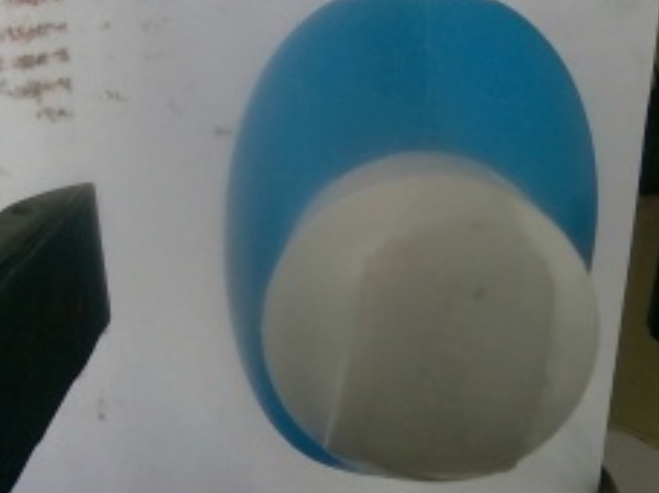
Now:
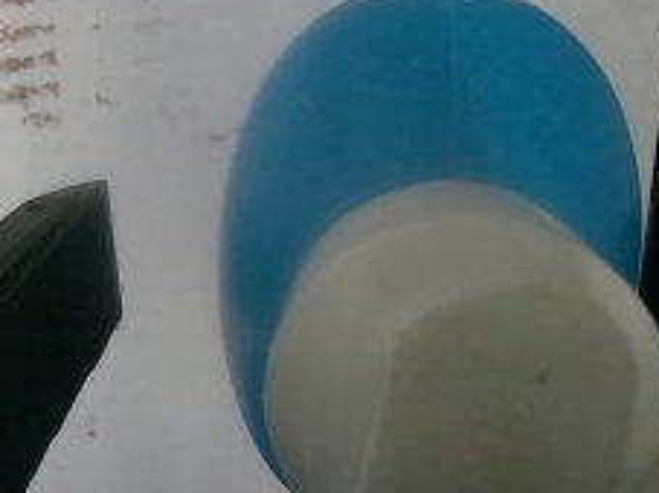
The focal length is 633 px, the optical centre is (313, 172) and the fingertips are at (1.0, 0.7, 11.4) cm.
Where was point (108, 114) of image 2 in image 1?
[118, 109]
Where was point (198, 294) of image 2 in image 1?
[203, 283]
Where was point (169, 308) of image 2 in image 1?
[175, 297]
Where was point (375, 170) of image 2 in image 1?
[356, 151]
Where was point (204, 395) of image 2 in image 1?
[209, 380]
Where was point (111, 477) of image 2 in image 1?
[120, 458]
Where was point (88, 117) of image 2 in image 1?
[99, 112]
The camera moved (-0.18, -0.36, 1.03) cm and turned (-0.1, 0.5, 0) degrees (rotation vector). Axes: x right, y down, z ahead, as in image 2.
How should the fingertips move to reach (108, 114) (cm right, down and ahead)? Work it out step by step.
Match in image 1: (118, 109)
Lens distortion: small
Corrected for the turn = (118, 109) rotated by (0.1, -0.5, 0) degrees = (112, 108)
Disparity in y = 108 − 114 = -6 px, too small to triangulate
Depth by eye ≈ 24.0 cm
Right of the camera = (x − centre x) × depth / focal length = (108 − 313) × 24.0 / 633 = -7.8 cm
Down from the camera = (y − centre y) × depth / focal length = (114 − 172) × 24.0 / 633 = -2.2 cm
From the fingertips = (right, down, depth) − fingertips = (-7.8, -2.2, 24.0) − (1.0, 0.7, 11.4) = (-8.8, -2.9, 12.6) cm
Is that point where the fingertips would close? no
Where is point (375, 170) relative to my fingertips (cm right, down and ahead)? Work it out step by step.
Match in image 1: (356, 151)
Lens distortion: small
Corrected for the turn = (356, 151) rotated by (0.1, -0.5, 0) degrees = (350, 150)
Disparity in x = 350 − 375 = -25 px
Pixels from centre = 350 − 313 = 37 px
Depth = (focal length × move right − pixels from centre × move ahead) / disparity = (633 × (-0.18) − 37 × 1.03) / (-25) = (-113.94 − 38.11) / (-25) = -152.05 / (-25) = 6.1 cm
Right of the camera = (x − centre x) × depth / focal length = (375 − 313) × 6.1 / 633 = 0.6 cm
Down from the camera = (y − centre y) × depth / focal length = (170 − 172) × 6.1 / 633 = 0.0 cm
From the fingertips = (right, down, depth) − fingertips = (0.6, 0.0, 6.1) − (1.0, 0.7, 11.4) = (-0.4, -0.7, -5.3) cm
Is that point where the fingertips would close? no
